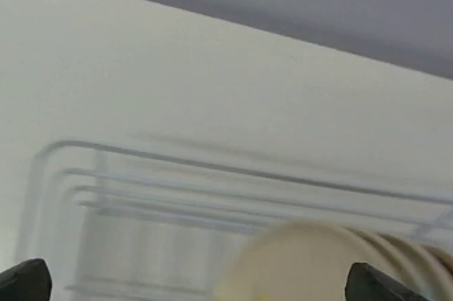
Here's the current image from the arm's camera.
[request] If the end effector travels 79 millimeters straight along where it's pointed, does it stop short of the dish rack @ 138,230?
[reply] yes
[request] Is the dish rack @ 138,230 on the left or right of the gripper as seen in the photo?
[reply] left
